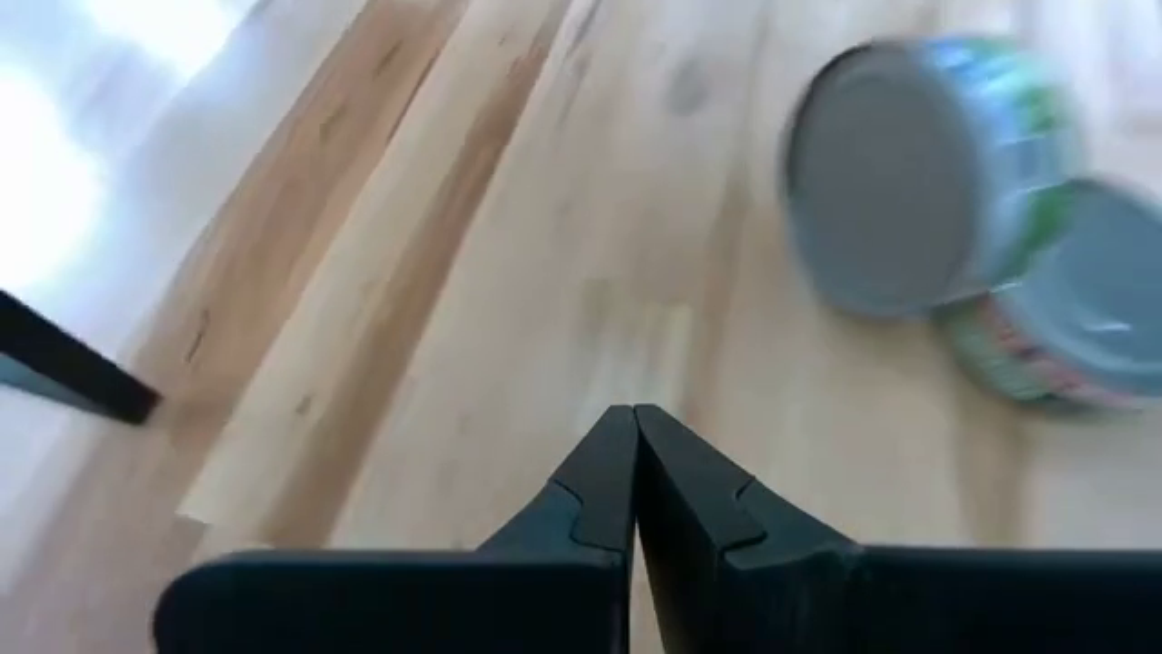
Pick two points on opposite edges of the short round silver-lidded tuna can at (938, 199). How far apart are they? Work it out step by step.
True size ≈ 7.6 cm
Edges: (886, 41), (970, 295)
Size in pixels = √((970 - 886)² + (295 - 41)²) = 268 px
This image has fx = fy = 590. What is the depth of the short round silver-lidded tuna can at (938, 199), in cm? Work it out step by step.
Depth = focal length × true size / size in pixels = 590 × 7.6 / 268 = 16.7 cm
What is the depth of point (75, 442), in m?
0.173
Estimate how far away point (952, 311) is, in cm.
20.6
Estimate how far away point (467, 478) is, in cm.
17.9
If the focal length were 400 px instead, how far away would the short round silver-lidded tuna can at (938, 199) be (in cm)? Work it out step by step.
Depth = focal length × true size / size in pixels = 400 × 7.6 / 268 = 11.3 cm
